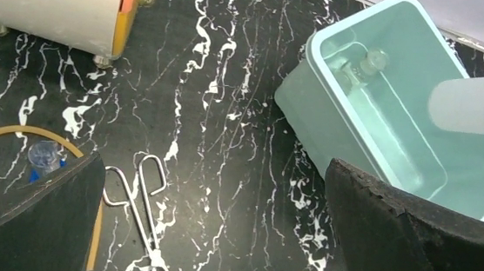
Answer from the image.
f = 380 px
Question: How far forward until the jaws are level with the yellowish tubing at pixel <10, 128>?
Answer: About 7.0 inches.

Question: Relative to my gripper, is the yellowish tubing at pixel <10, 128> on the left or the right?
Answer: Left!

